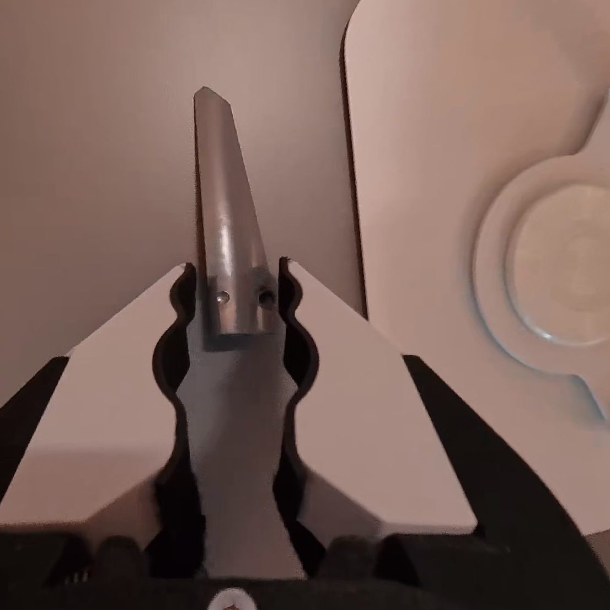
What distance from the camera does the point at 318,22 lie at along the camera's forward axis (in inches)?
6.49

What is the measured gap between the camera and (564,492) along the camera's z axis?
204mm

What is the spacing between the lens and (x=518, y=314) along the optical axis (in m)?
0.19

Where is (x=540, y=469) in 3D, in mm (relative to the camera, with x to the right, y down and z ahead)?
(93, 68, 200)

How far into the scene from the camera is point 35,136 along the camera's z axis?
135mm

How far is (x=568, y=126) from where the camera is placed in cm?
19.6

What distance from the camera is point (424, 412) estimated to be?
0.09 m

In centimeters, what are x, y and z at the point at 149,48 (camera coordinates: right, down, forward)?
(-5.5, -8.8, 14.6)

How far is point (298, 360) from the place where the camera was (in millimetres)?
107

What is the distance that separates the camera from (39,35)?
0.439 ft

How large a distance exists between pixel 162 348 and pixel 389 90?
13.3 cm

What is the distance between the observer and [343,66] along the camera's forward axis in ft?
0.55

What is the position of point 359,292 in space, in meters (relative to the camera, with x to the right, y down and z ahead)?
(0.018, -0.005, 0.175)
